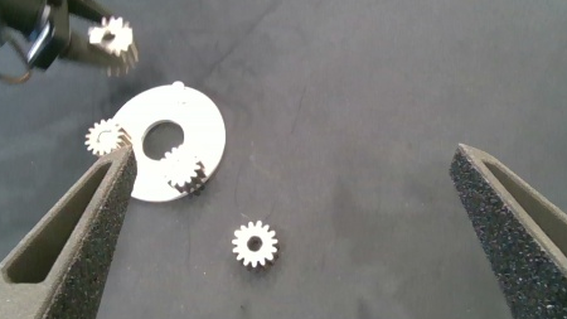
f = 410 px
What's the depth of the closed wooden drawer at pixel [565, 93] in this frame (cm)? Closed wooden drawer not visible.
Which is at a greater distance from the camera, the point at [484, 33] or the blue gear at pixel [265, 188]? Not in view.
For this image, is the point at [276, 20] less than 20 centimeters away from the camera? No.
